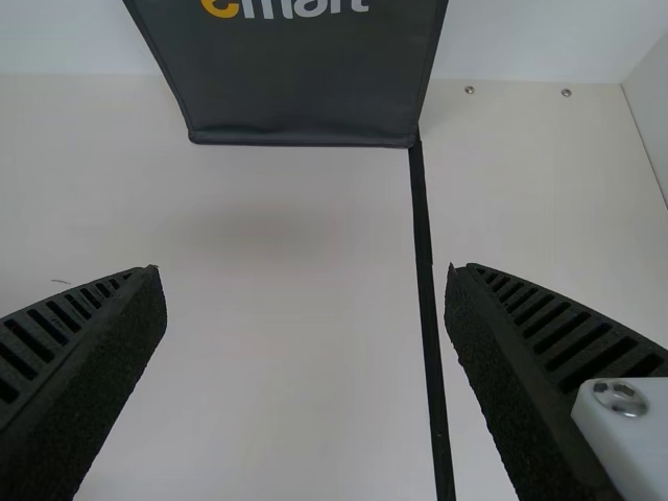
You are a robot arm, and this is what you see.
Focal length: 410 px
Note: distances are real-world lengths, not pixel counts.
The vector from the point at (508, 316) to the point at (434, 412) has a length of 14 in.
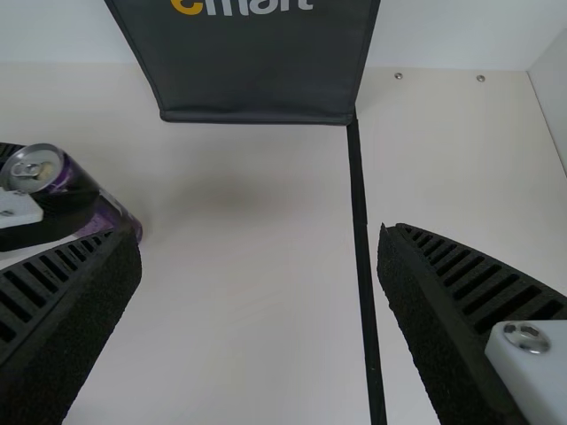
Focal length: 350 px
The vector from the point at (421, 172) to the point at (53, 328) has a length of 20 in.
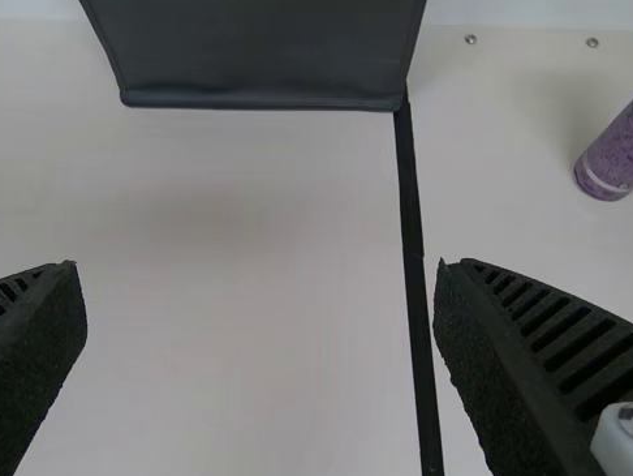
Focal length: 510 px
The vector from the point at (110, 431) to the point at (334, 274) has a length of 9 in.
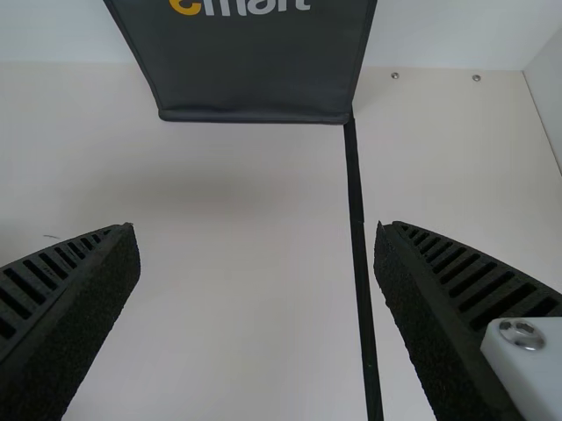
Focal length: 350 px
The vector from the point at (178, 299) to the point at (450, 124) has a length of 19 in.
